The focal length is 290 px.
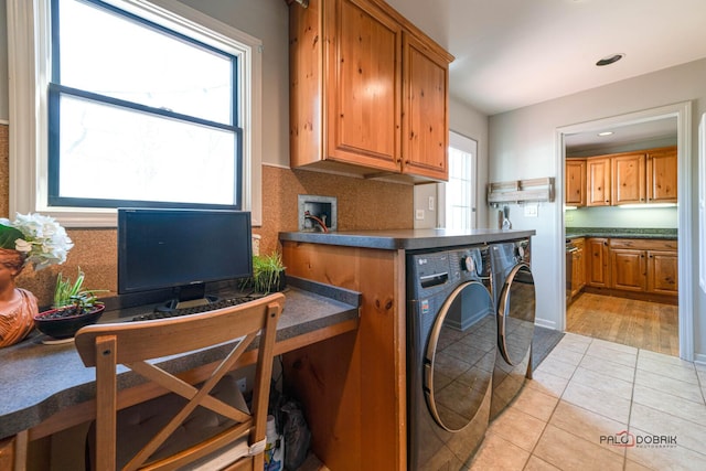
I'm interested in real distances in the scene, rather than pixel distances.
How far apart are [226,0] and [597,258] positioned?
5.56 metres

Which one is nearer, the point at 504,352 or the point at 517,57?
the point at 504,352

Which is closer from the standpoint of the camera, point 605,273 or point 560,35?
point 560,35

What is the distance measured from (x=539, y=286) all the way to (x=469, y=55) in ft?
7.97

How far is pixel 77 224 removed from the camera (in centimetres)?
111

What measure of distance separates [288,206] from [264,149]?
0.35 metres

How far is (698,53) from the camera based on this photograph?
221 centimetres

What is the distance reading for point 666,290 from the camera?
3.87 metres

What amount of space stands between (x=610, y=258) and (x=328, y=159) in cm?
497

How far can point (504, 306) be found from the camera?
151 centimetres

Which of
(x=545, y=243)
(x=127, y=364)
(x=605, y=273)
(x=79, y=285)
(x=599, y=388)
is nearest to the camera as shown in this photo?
(x=127, y=364)

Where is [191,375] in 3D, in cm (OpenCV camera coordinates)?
(-45, 39, 80)

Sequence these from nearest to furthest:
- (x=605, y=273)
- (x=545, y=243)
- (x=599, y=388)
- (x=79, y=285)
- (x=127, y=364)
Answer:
(x=127, y=364), (x=79, y=285), (x=599, y=388), (x=545, y=243), (x=605, y=273)

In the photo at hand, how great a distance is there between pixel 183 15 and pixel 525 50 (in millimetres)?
2291

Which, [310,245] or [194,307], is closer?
[194,307]

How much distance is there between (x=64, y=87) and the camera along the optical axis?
112cm

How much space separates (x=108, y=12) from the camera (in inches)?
49.5

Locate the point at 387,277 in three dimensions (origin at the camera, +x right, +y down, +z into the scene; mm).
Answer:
(127, 153, 1043)

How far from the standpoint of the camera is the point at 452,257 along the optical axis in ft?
3.93

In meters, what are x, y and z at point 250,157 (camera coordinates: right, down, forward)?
(-0.55, -0.42, 1.55)

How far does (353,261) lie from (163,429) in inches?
29.8

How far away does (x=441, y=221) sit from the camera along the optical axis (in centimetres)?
289

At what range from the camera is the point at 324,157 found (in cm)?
146
